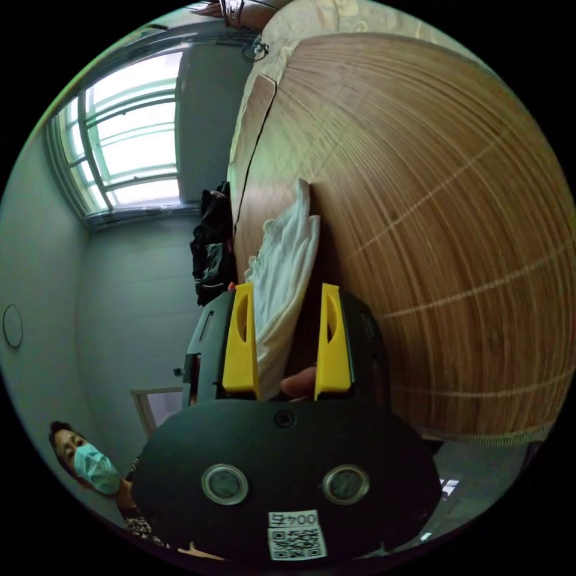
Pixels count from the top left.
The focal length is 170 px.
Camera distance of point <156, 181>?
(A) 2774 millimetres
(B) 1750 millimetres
(B)

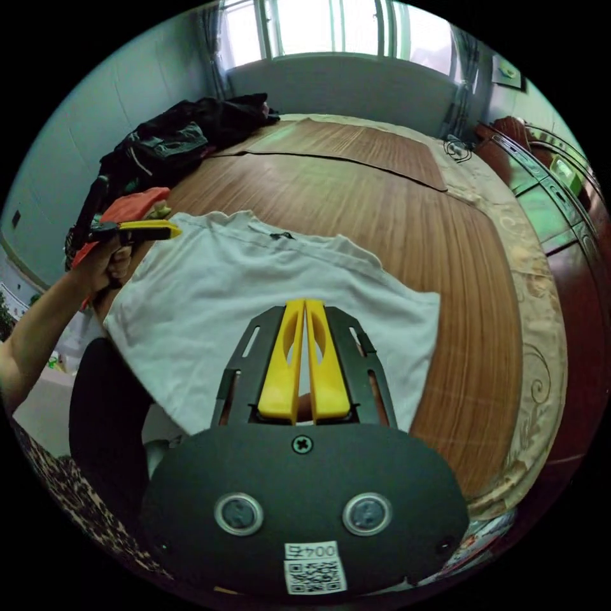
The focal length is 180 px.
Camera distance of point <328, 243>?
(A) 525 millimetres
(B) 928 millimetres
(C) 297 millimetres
(C)

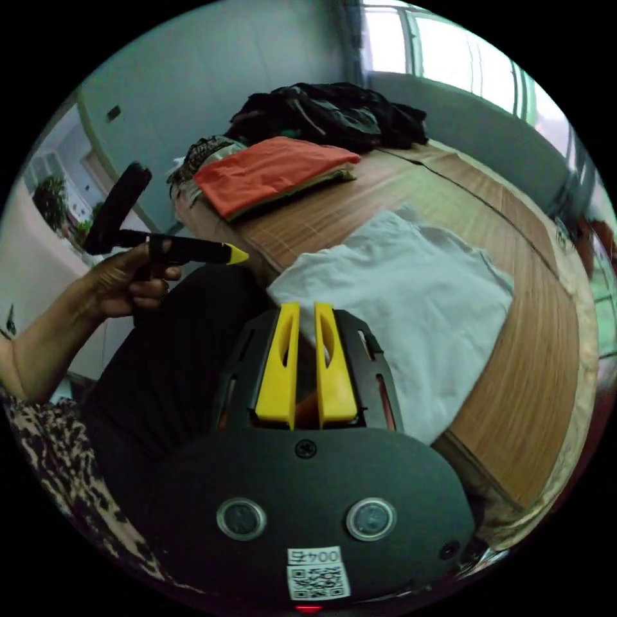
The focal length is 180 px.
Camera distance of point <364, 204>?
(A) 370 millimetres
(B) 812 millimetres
(A)

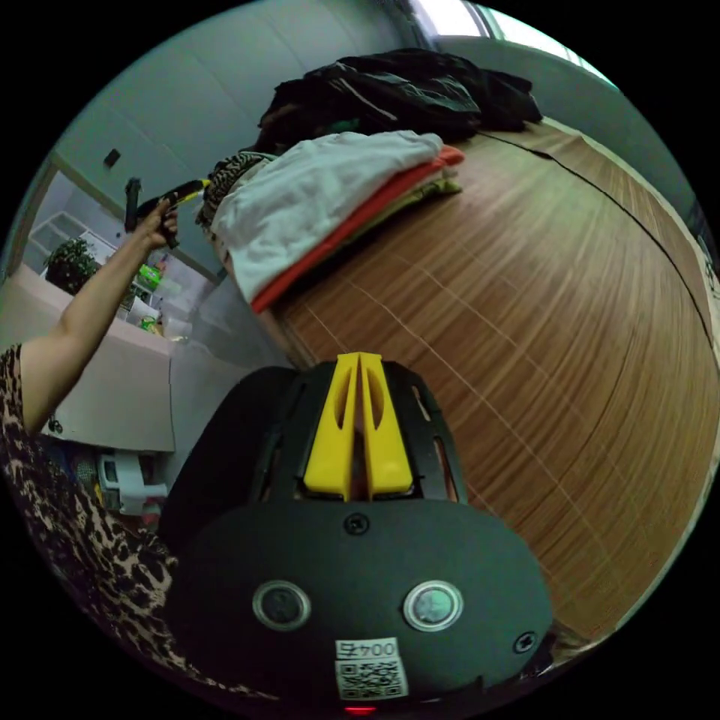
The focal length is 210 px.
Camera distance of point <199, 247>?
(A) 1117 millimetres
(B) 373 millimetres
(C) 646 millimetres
(A)

